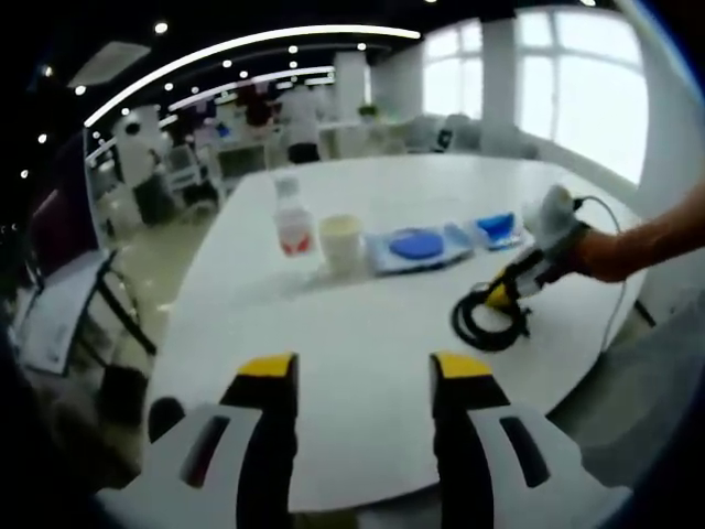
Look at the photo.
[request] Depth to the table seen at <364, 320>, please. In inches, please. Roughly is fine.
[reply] Approximately 12 in.
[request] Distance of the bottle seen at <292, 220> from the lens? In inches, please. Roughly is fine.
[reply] Estimated at 12 in.
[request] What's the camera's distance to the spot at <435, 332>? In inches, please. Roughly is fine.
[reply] Close to 11 in.
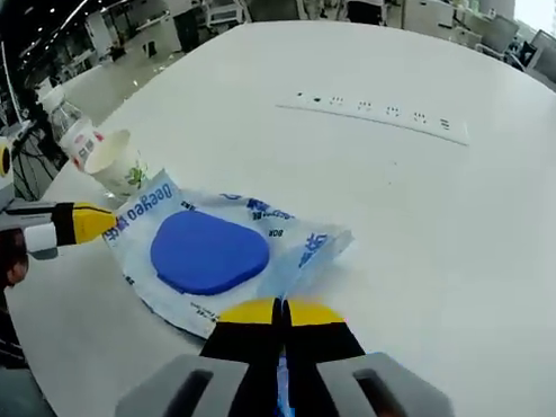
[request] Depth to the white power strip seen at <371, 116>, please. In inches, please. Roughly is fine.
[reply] Approximately 11 in.
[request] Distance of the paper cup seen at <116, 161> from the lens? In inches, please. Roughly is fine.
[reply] Estimated at 8 in.
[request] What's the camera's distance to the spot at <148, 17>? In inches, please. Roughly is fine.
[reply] Close to 130 in.
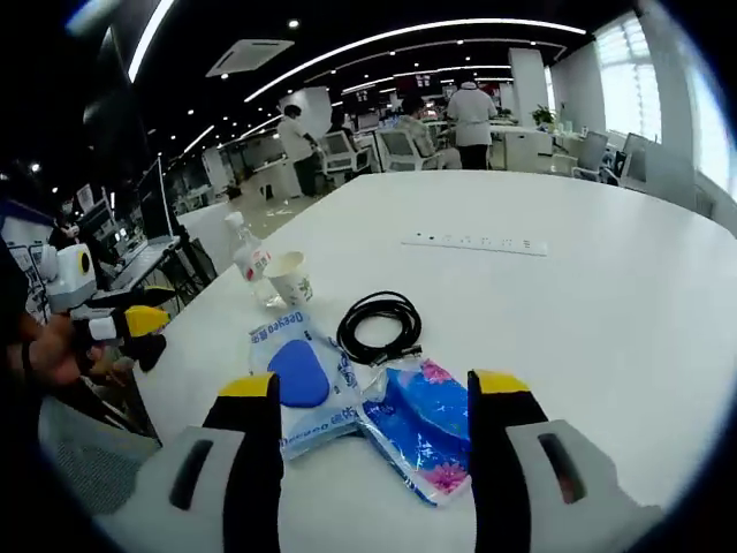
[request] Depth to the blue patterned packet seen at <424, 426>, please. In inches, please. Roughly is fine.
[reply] Approximately 7 in.
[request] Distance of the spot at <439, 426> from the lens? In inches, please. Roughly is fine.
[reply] Estimated at 7 in.
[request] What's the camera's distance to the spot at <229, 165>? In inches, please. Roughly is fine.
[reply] Close to 191 in.
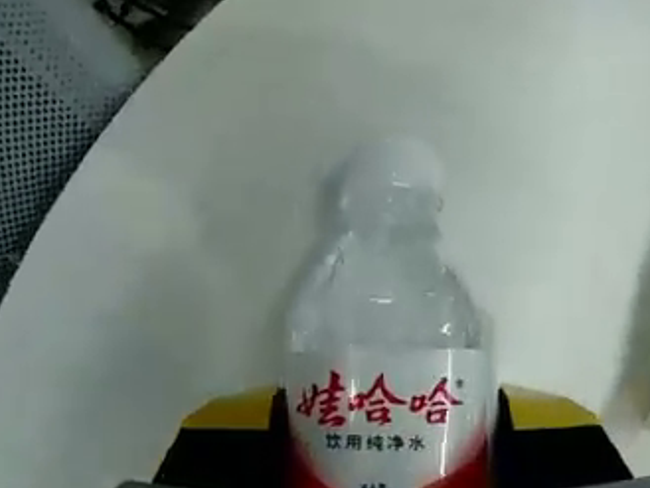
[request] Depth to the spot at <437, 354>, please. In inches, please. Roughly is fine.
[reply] Approximately 4 in.
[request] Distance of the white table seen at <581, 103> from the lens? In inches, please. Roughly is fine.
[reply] Estimated at 6 in.
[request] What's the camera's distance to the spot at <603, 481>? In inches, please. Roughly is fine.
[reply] Close to 2 in.
